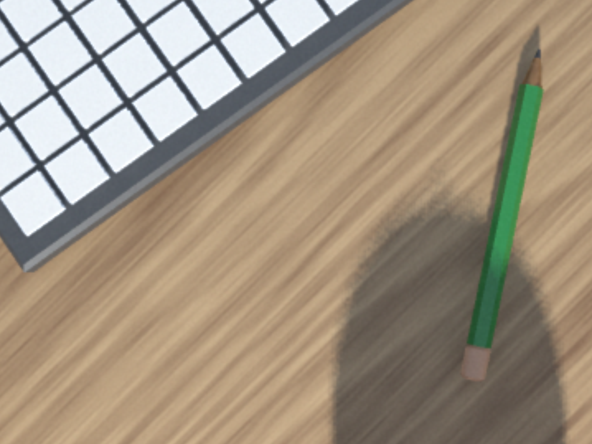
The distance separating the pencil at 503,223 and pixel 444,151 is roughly 3.5 centimetres.
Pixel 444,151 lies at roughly 41.7 centimetres from the camera.
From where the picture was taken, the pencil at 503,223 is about 40.5 centimetres away.
